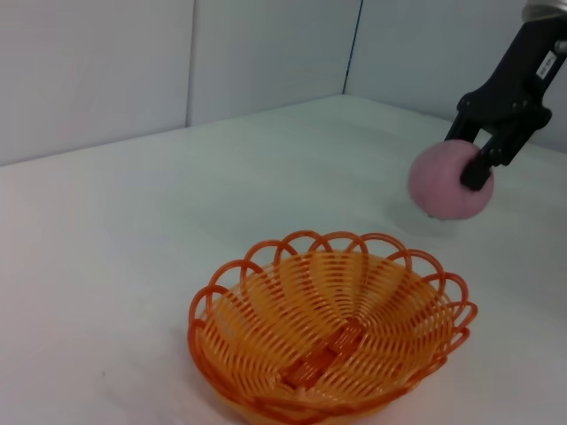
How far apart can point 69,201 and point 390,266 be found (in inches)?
9.94

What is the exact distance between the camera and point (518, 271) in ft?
1.392

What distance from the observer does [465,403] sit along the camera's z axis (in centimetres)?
28.5

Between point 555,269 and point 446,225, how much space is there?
93mm

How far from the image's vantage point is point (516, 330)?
13.79 inches

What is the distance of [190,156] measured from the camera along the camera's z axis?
1.799 ft

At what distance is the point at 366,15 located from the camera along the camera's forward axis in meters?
0.838

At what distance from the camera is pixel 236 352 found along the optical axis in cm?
27.3

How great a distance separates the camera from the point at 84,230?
1.274 ft

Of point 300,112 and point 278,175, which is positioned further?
point 300,112

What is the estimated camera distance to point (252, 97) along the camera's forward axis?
0.702 meters

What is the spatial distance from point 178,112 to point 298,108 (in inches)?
8.86

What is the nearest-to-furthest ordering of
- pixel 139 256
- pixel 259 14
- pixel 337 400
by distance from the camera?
pixel 337 400
pixel 139 256
pixel 259 14

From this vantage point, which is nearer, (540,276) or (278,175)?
(540,276)

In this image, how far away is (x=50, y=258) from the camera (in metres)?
0.353

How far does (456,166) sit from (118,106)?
1.080 ft

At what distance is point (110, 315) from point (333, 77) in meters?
0.635

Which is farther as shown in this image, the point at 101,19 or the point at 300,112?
the point at 300,112

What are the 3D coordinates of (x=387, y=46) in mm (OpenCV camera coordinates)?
(170, -261, 837)

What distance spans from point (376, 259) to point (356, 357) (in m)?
0.071

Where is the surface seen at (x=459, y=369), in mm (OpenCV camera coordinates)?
(103, 88, 308)

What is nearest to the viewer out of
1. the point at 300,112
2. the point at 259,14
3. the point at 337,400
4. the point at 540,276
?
the point at 337,400

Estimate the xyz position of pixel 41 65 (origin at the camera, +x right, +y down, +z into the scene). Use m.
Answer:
(-0.198, -0.127, 0.458)
